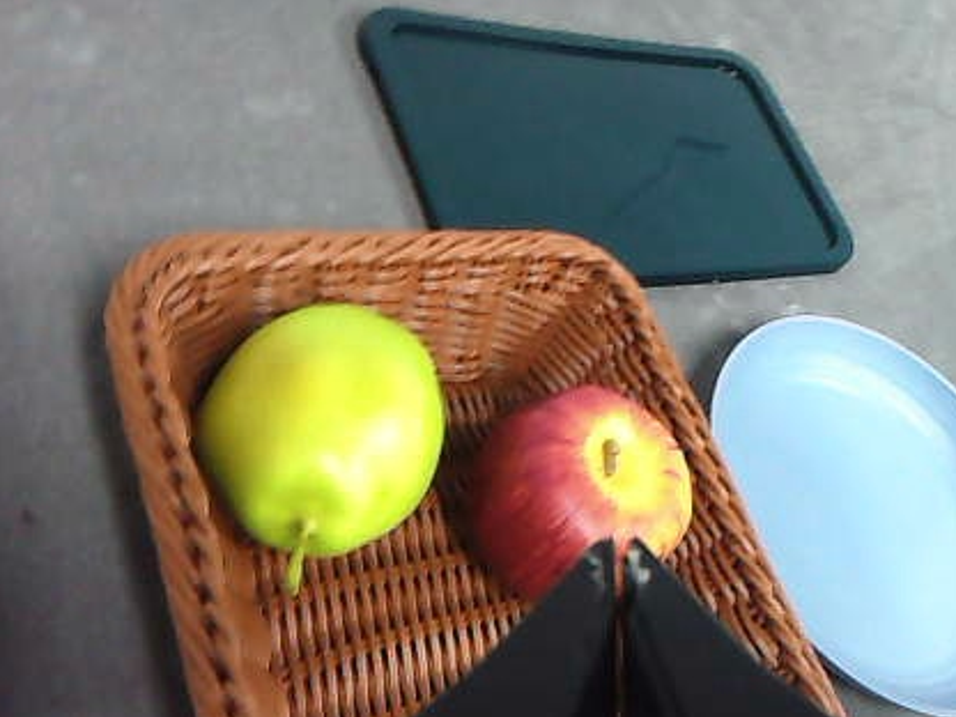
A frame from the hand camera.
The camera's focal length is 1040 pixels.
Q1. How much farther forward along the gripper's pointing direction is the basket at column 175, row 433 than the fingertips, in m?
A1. 0.149m.

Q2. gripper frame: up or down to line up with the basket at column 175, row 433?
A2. Down.

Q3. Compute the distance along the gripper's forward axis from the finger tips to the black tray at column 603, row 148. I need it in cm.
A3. 44.7cm.

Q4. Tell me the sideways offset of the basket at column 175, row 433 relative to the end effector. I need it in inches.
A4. Left by 4.8in.

